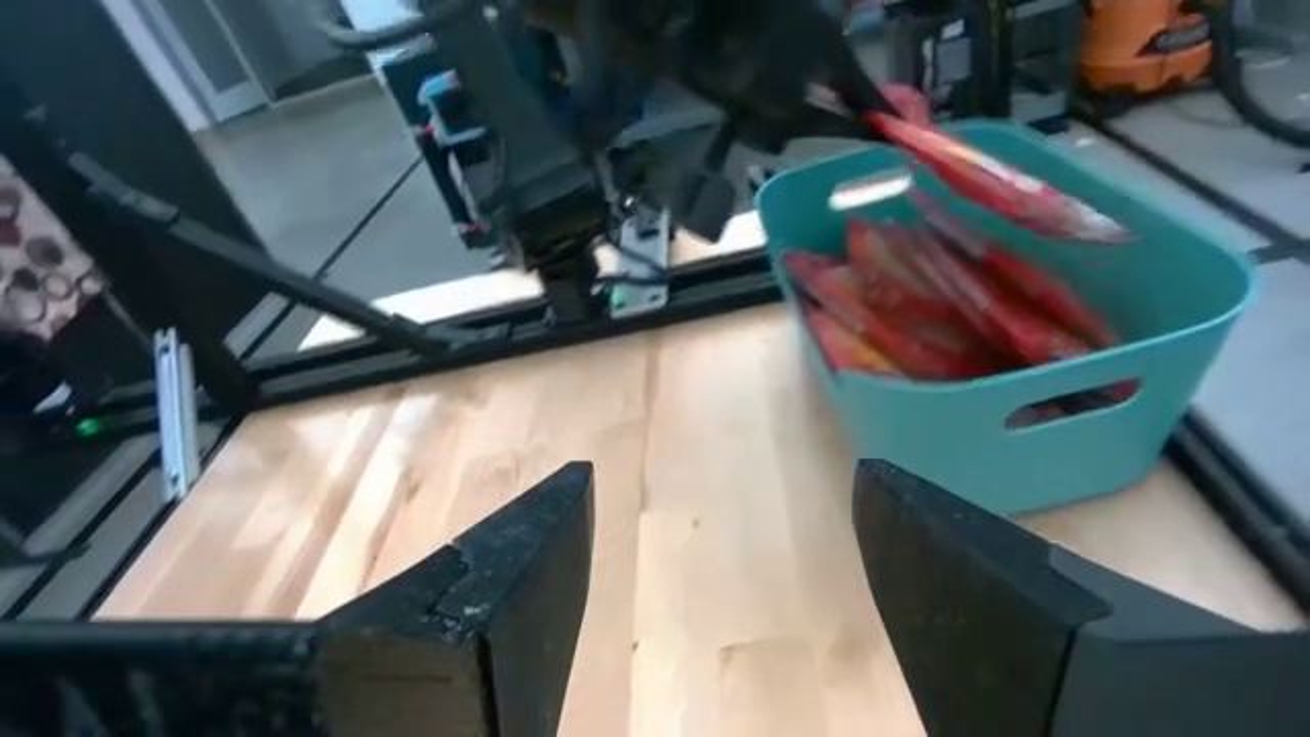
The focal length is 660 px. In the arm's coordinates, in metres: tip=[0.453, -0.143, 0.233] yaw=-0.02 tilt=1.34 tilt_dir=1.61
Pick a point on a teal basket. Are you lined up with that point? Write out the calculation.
Teal basket: at (1167, 285)
Going straight down, the gripper lands: below the picture
Error right in the picture ≈ 0.220 m
Error up in the picture ≈ 0.217 m
Picture right, in the arm's axes = (cos(yaw), sin(yaw)) = (cos(-0.02), sin(-0.02)) = (1.000, -0.020)
Picture up, in the arm's axes = (-sin(yaw), cos(yaw)) = (0.020, 1.000)
Move = error right * picture right + error up * picture up = 0.220 * (1.000, -0.020) + 0.217 * (0.020, 1.000) = (0.224, 0.213) m
New position = tip + move = (0.453, -0.143) + (0.224, 0.213) = (0.677, 0.070) m
Length of the move = sqrt(0.224^2 + 0.213^2) = 0.309 m
Lined up (within 0.02 m)? 0.309 >= 0.02, so no
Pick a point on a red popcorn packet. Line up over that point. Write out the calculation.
Red popcorn packet: at (1016, 195)
Going straight down, the gripper lands: below the picture
Error right in the picture ≈ 0.151 m
Error up in the picture ≈ 0.234 m
Picture right, in the arm's axes = (cos(yaw), sin(yaw)) = (cos(-0.02), sin(-0.02)) = (1.000, -0.020)
Picture up, in the arm's axes = (-sin(yaw), cos(yaw)) = (0.020, 1.000)
Move = error right * picture right + error up * picture up = 0.151 * (1.000, -0.020) + 0.234 * (0.020, 1.000) = (0.156, 0.231) m
New position = tip + move = (0.453, -0.143) + (0.156, 0.231) = (0.609, 0.088) m
Length of the move = sqrt(0.156^2 + 0.231^2) = 0.279 m
Lined up before moving (within 0.02 m)? 0.279 >= 0.02, so no
